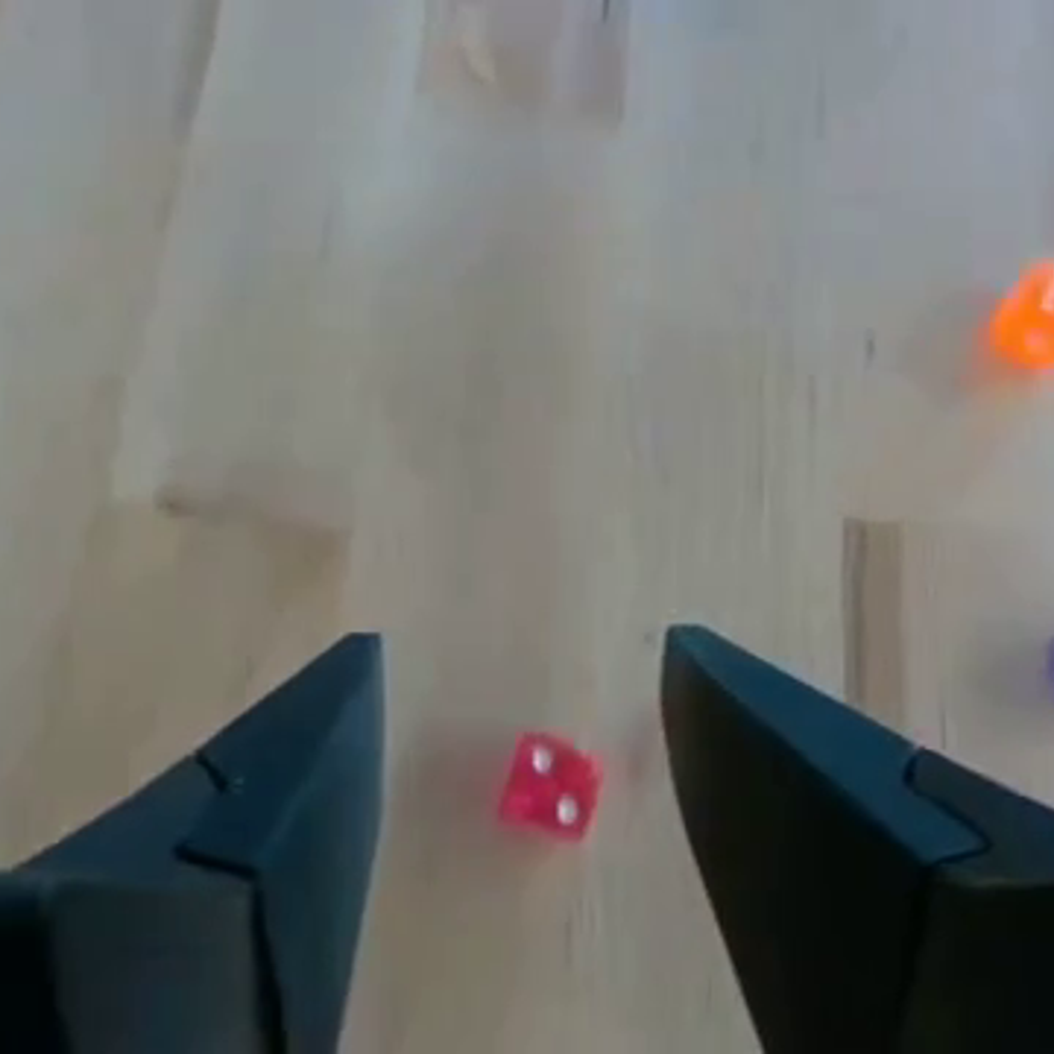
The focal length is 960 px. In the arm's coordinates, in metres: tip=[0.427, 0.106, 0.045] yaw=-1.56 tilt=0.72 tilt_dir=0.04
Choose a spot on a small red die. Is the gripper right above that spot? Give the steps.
Small red die: pixel (551, 791)
Spot straight below the gripper: (525, 738)
Gap right in the image ≈ 0.004 m
Gap up in the image ≈ -0.008 m
Image right, in the arm's axes = (cos(yaw), sin(yaw)) = (cos(-1.56), sin(-1.56)) = (0.011, -1.000)
Image up, in the arm's axes = (-sin(yaw), cos(yaw)) = (1.000, 0.011)
Move = gap right * image right + gap up * image up = 0.004 * (0.011, -1.000) + (-0.008) * (1.000, 0.011) = (-0.008, -0.004) m
Goal = tip + move = (0.427, 0.106) + (-0.008, -0.004) = (0.419, 0.102) m
Distance to move = sqrt((-0.008)^2 + (-0.004)^2) = 0.009 m
Lined up (within 0.02 m)? 0.009 < 0.02, so yes
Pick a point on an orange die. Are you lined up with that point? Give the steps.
Orange die: pixel (1052, 311)
Spot straight below the gripper: (525, 738)
Gap right in the image ≈ 0.099 m
Gap up in the image ≈ 0.077 m
Image right, in the arm's axes = (cos(yaw), sin(yaw)) = (cos(-1.56), sin(-1.56)) = (0.011, -1.000)
Image up, in the arm's axes = (-sin(yaw), cos(yaw)) = (1.000, 0.011)
Move = gap right * image right + gap up * image up = 0.099 * (0.011, -1.000) + 0.077 * (1.000, 0.011) = (0.078, -0.098) m
Goal = tip + move = (0.427, 0.106) + (0.078, -0.098) = (0.505, 0.008) m
Distance to move = sqrt(0.078^2 + (-0.098)^2) = 0.125 m
Lined up (within 0.02 m)? 0.125 >= 0.02, so no
